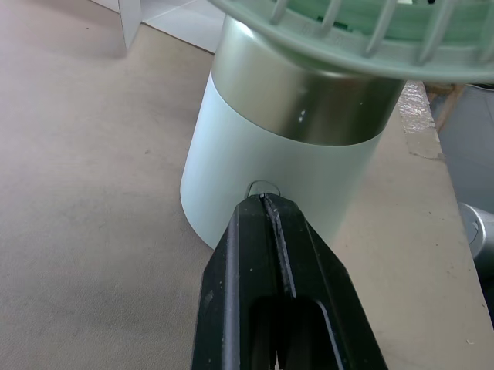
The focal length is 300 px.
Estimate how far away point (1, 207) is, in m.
0.123
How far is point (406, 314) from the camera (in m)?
0.119
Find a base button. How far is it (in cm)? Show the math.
Location: (262, 187)
Endpoints: (247, 189), (277, 187)
Size in the image = √((277 - 247)² + (189 - 187)²) = 30 px
Actual size ≈ 1.0 cm
Distance = focal length × actual size / size in the image = 300 × 1.0 / 30 = 10.0 cm
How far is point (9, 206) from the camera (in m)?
0.123
